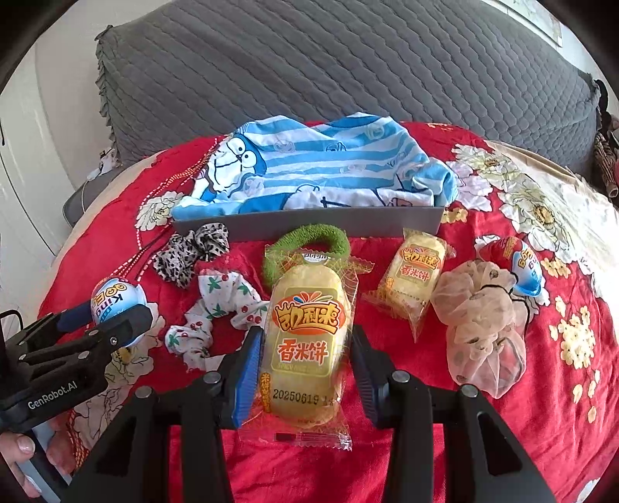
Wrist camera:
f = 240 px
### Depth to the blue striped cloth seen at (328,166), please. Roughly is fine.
Looks like 33 centimeters.

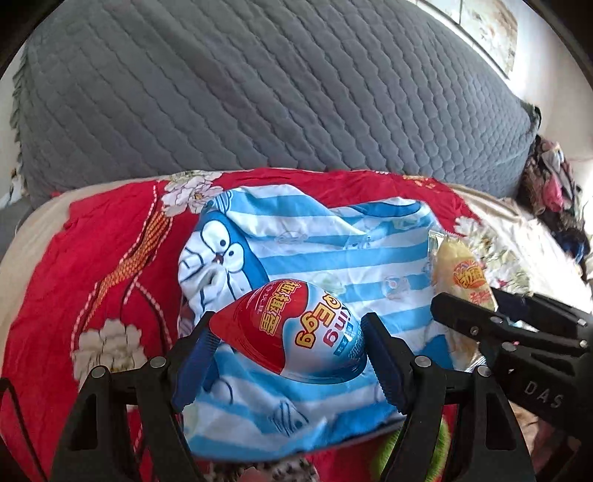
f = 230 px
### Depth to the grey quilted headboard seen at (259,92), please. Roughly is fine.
Looks like 35 centimeters.

